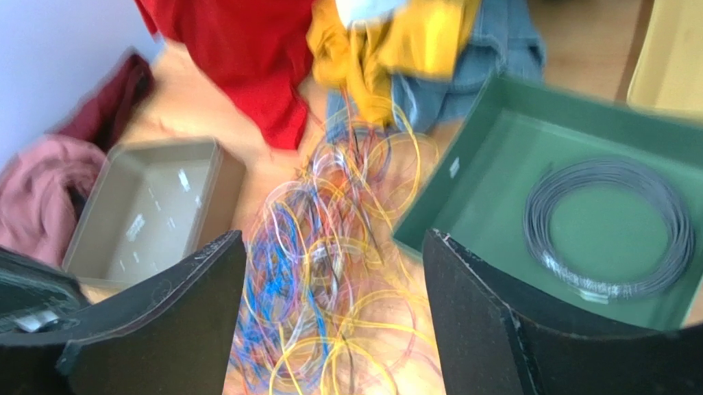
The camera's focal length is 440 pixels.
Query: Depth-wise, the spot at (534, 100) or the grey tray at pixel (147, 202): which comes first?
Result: the spot at (534, 100)
